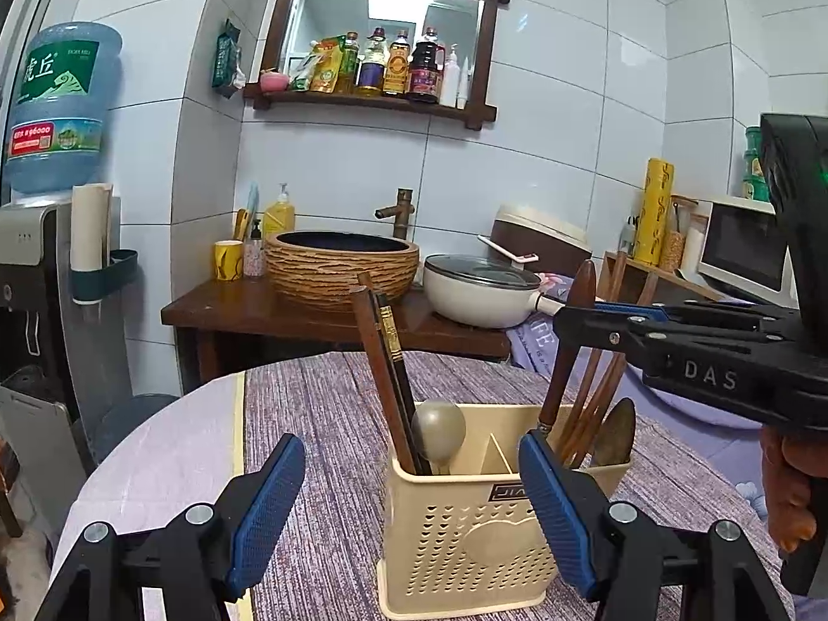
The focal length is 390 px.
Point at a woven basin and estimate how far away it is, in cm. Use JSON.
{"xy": [313, 267], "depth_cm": 78.5}
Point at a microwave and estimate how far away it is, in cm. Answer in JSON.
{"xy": [732, 250], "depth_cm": 77.4}
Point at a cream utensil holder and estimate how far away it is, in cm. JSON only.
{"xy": [464, 547], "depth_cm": 19.9}
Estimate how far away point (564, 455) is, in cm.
24.8
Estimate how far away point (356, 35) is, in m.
0.901
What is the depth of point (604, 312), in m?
0.163
